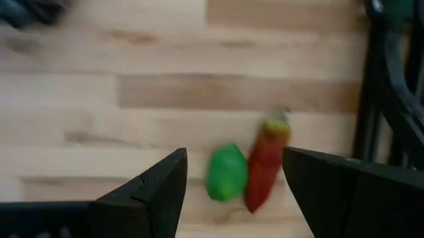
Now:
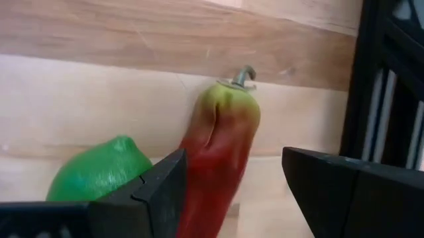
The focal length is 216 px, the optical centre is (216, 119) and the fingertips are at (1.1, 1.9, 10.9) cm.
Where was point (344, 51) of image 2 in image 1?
[352, 92]
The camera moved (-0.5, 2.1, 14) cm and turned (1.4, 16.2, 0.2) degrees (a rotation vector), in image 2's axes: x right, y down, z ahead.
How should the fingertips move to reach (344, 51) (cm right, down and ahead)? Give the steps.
Same point in image 1: (352, 92)
Lens distortion: small
With the camera's turn undone = (352, 92) rotated by (-1.4, -16.2, -0.2) degrees = (278, 100)
Disparity in x = 278 - 344 = -66 px
Pixels from centre = 278 - 216 = 62 px
Depth = (focal length × move right - pixels from centre × move ahead) / disparity = (216 × (-0.5) - 62 × 14) / (-66) = (-108 - 868) / (-66) = -976 / (-66) = 14.8 cm
Right of the camera = (x - centre x) × depth / focal length = (344 - 216) × 14.8 / 216 = 8.8 cm
Down from the camera = (y - centre y) × depth / focal length = (51 - 119) × 14.8 / 216 = -4.7 cm
From the fingertips = (right, down, depth) - fingertips = (8.8, -4.7, 14.8) - (1.1, 1.9, 10.9) = (7.7, -6.6, 3.9) cm
Would the fingertips close on that exact spot? no
